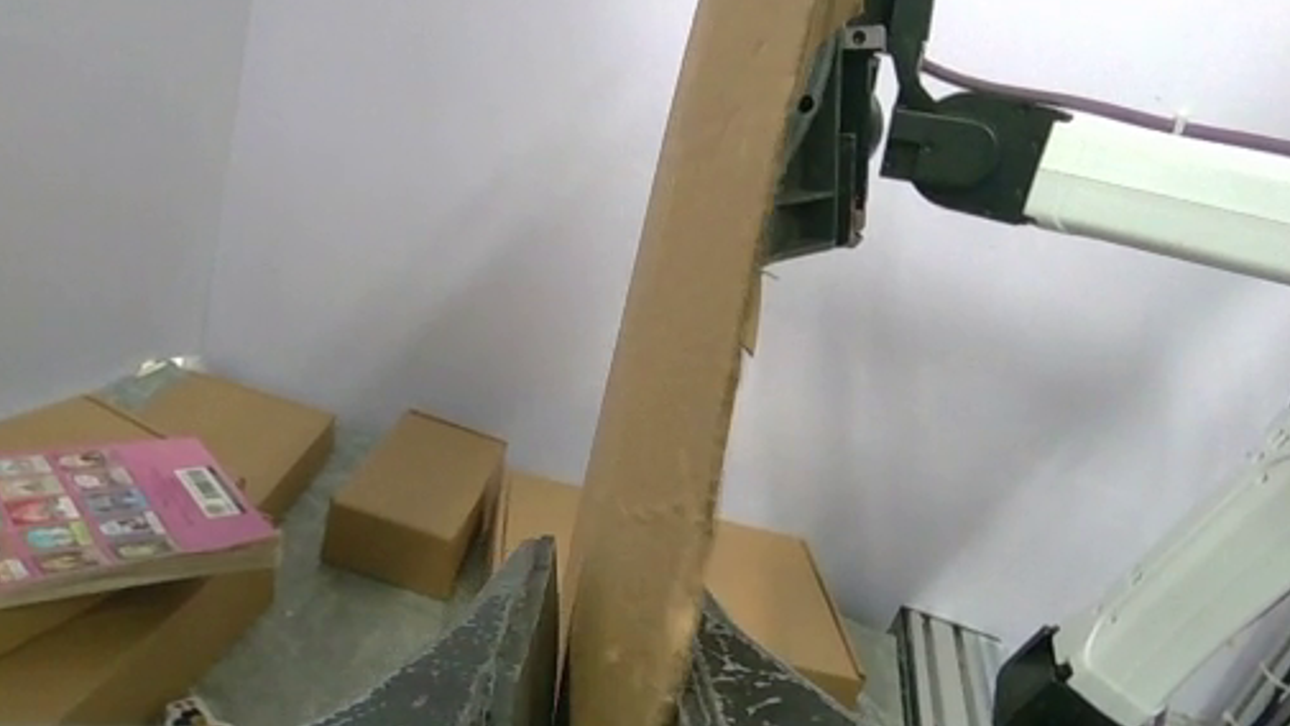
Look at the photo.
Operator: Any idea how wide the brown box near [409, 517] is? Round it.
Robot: 10 centimetres
